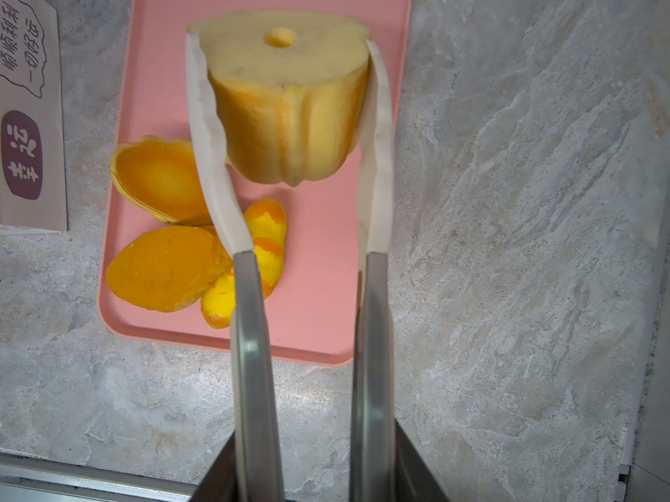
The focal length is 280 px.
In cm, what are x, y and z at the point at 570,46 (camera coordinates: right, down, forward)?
(24.2, -19.7, 32.7)

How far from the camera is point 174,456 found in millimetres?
269

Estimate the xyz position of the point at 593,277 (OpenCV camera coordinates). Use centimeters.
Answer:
(27.1, 2.8, 31.6)

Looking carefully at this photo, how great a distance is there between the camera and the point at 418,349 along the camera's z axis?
11.65 inches

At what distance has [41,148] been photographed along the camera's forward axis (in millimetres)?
256

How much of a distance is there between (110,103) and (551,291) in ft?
1.614

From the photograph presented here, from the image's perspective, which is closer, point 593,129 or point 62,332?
point 62,332

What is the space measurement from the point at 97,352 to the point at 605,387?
0.535 m

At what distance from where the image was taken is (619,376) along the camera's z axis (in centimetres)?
31.4

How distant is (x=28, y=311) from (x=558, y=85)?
1.935 ft

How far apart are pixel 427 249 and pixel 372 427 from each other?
0.257 m

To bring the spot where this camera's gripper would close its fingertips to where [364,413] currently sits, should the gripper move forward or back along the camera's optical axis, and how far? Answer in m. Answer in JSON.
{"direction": "back", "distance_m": 0.026}

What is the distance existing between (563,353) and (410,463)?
1.091ft

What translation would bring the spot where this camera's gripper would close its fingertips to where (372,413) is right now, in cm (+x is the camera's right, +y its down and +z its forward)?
(1.6, -2.1, -2.6)

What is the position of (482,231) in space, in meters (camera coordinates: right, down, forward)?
(0.153, -0.018, 0.309)

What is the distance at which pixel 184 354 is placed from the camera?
0.276 metres

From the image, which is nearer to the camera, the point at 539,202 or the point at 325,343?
the point at 325,343

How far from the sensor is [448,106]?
31.3 cm

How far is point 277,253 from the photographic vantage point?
0.257 metres

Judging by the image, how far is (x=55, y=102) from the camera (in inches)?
10.83

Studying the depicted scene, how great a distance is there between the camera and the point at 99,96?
11.16 inches

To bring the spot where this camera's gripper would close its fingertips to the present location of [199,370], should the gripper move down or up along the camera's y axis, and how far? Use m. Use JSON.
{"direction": "down", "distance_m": 0.059}

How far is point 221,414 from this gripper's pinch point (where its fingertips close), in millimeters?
239

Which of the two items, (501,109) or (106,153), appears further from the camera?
(501,109)

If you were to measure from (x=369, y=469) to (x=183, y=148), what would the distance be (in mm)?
257
